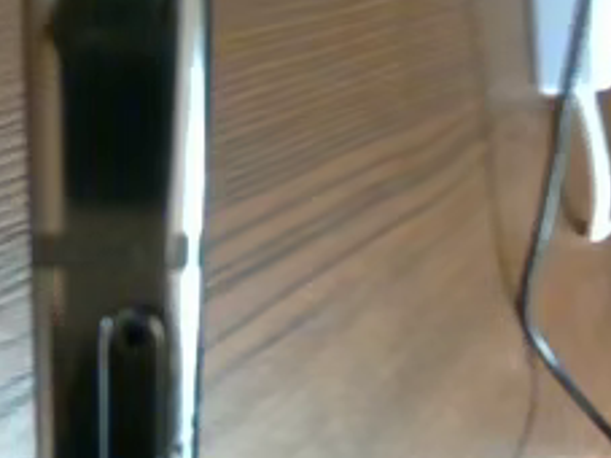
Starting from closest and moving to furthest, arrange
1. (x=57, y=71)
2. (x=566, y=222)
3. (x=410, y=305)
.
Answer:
1. (x=57, y=71)
2. (x=410, y=305)
3. (x=566, y=222)

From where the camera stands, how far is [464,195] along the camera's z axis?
0.324 metres

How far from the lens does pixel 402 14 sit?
0.903 feet

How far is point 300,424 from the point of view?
22.2cm

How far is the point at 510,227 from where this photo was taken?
37.1 centimetres

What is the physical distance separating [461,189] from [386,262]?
0.066 meters

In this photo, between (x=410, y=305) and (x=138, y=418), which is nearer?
(x=138, y=418)

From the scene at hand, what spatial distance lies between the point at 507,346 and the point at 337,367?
0.149 metres

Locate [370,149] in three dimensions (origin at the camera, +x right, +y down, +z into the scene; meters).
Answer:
(0.017, -0.022, 0.255)

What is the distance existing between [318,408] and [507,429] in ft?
0.542

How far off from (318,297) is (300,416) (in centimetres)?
3.1

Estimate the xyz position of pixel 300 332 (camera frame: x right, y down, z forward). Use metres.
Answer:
(-0.002, 0.026, 0.222)

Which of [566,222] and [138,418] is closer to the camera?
[138,418]

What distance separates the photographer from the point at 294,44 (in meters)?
0.218

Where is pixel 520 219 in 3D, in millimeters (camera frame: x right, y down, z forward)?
(86, -4, 382)

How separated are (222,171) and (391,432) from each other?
117mm

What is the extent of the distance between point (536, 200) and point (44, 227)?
0.365 meters

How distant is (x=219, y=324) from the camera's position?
0.622 ft

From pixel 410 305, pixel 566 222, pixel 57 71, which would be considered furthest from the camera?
pixel 566 222

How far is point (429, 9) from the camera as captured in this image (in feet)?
0.966

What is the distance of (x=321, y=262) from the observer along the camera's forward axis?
0.760 feet

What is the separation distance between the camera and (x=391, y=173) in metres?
0.268
